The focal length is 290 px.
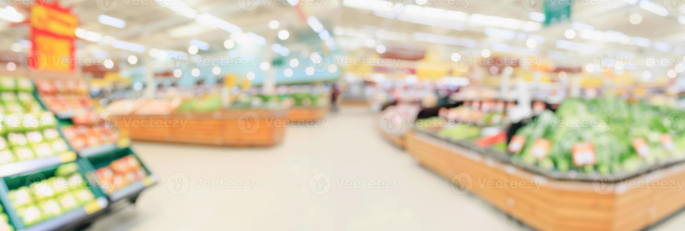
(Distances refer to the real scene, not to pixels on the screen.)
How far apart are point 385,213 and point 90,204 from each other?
2419 millimetres

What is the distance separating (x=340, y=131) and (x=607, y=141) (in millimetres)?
6168

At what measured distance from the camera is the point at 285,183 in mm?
3596

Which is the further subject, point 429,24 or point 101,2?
point 429,24

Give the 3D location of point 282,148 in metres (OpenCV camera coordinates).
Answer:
(-1.22, 0.67, 5.84)

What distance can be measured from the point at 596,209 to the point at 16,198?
408 centimetres

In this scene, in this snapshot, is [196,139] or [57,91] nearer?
[57,91]

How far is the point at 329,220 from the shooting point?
102 inches

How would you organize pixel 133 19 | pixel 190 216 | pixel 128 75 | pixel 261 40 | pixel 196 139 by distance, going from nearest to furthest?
pixel 190 216 → pixel 196 139 → pixel 133 19 → pixel 261 40 → pixel 128 75

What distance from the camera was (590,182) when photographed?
2.10m

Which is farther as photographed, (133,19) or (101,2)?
(133,19)

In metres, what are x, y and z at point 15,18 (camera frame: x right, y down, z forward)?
(-10.59, -3.14, 9.32)

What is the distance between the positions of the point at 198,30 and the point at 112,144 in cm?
1199

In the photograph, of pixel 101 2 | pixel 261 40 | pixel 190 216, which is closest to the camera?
pixel 190 216

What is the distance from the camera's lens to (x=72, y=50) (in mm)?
3275

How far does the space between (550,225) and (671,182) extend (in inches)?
49.9

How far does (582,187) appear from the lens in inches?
82.0

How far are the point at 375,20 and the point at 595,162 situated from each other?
34.2ft

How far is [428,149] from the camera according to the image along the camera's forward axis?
4027 millimetres

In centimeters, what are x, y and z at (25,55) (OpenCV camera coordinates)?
(-313, -59, 284)

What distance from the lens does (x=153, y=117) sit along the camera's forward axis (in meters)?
6.65

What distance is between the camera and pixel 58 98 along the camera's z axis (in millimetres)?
2711

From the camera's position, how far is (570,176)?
2.14m
